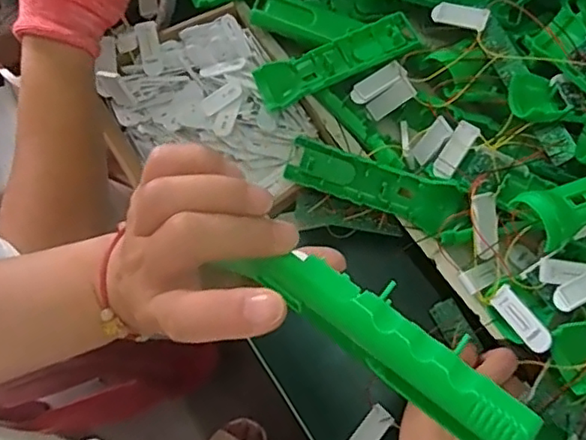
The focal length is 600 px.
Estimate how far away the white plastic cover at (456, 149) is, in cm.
56.2
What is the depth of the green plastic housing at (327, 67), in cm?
59.6
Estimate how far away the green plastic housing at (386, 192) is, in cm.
55.6
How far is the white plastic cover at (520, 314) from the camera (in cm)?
48.8
